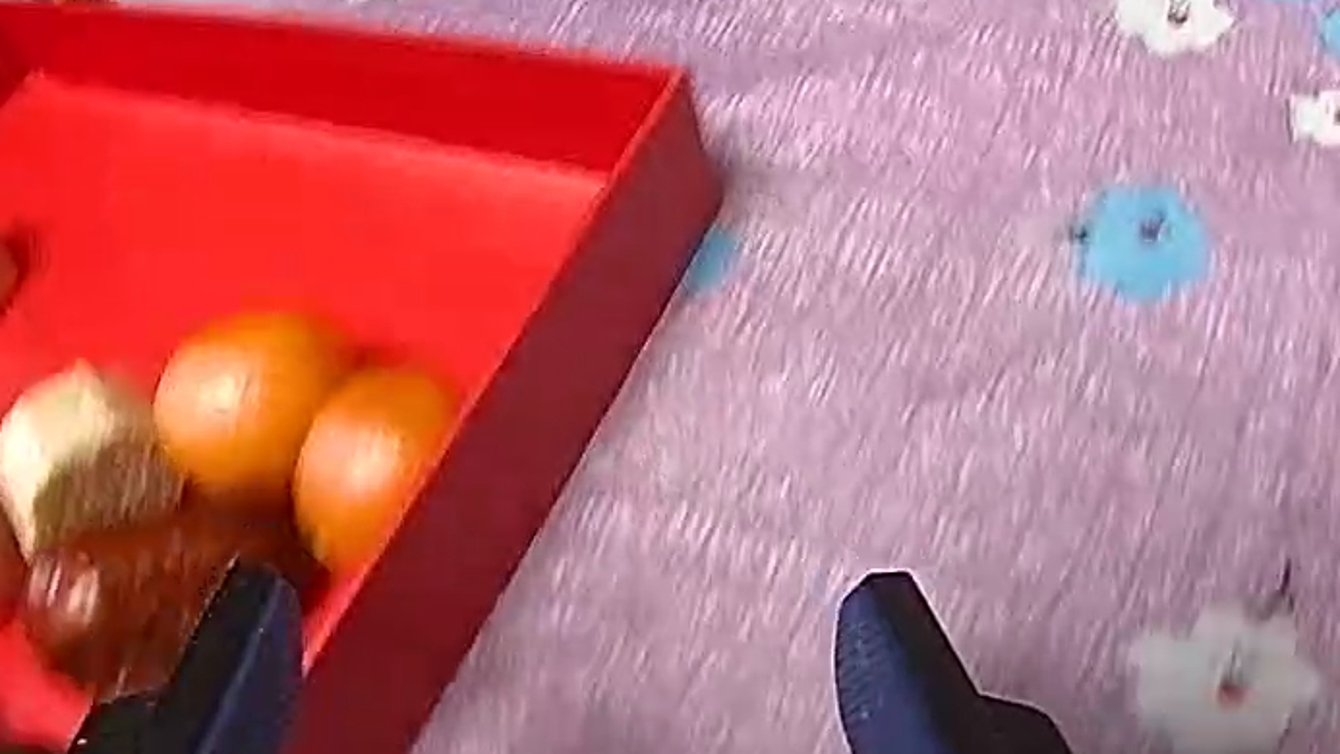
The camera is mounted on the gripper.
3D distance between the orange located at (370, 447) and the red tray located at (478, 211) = 80 millimetres
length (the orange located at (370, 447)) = 32 millimetres
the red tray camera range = 244 millimetres
